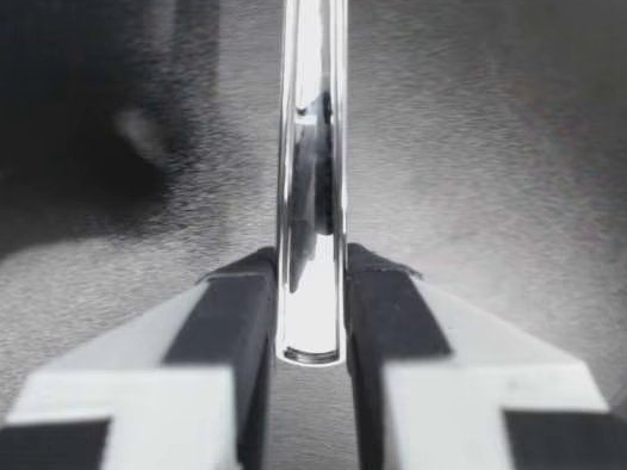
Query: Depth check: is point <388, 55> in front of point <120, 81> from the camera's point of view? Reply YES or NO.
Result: NO.
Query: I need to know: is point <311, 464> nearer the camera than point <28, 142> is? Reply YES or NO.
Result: NO.
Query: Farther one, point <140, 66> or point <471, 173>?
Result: Point <471, 173>.
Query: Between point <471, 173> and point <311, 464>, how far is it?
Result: 10.2 centimetres.
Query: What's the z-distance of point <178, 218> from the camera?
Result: 16.9 centimetres.
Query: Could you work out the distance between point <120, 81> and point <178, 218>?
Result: 3.4 centimetres.
